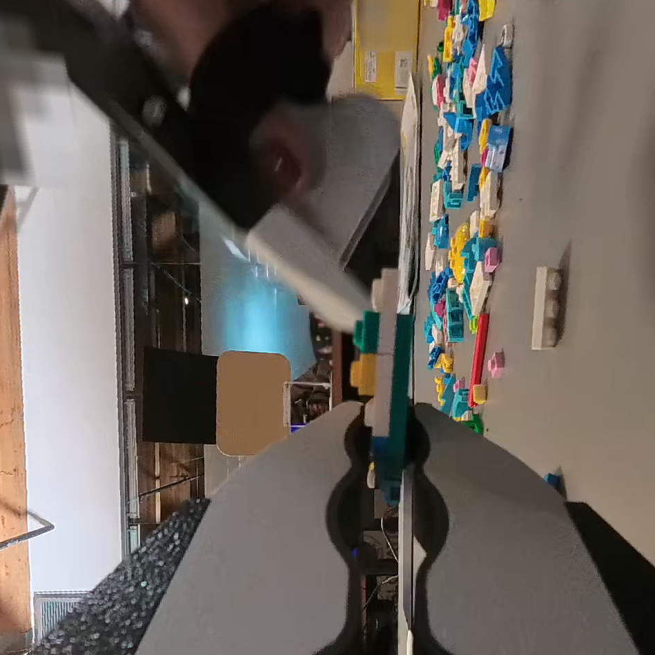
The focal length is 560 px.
How far is the spot at x=110, y=382 from me, looking through this camera? Reply in plain English.
Answer: Measured from the camera, the spot at x=110, y=382 is 162.3 in away.
How far is the spot at x=580, y=390 from me, looking through this camera? Reply in plain English.
Answer: From the lens, the spot at x=580, y=390 is about 5.8 in away.
How far would I have to move to get from the spot at x=275, y=217 to the spot at x=463, y=368 in a straight line? Reply in plain English.
Answer: The estimated distance from the spot at x=463, y=368 to the spot at x=275, y=217 is 6.7 in.
Is the spot at x=193, y=642 less than 2 in out from the lens?
Answer: No
